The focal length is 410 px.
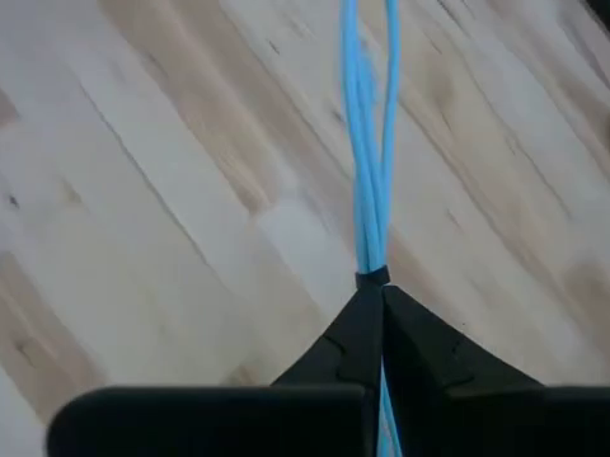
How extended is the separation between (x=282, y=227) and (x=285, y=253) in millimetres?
19

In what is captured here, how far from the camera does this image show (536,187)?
33.5 cm

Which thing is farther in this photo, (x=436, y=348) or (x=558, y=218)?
(x=558, y=218)

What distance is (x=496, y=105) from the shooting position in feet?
1.131

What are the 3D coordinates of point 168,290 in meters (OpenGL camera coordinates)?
(-0.092, -0.042, -0.293)

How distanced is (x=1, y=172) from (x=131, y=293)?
118 millimetres

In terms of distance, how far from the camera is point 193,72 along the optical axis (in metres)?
0.322

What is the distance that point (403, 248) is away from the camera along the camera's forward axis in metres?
0.314

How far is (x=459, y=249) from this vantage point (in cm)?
31.8

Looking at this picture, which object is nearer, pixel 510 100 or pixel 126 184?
pixel 126 184

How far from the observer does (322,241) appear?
1.013 feet

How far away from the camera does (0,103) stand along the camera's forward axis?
30.4 centimetres

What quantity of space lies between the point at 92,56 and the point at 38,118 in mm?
58

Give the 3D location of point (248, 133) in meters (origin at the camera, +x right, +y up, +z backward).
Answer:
(-0.041, 0.071, -0.318)

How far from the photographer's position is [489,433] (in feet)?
0.145

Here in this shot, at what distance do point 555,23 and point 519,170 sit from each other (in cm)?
15.4

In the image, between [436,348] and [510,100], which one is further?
[510,100]
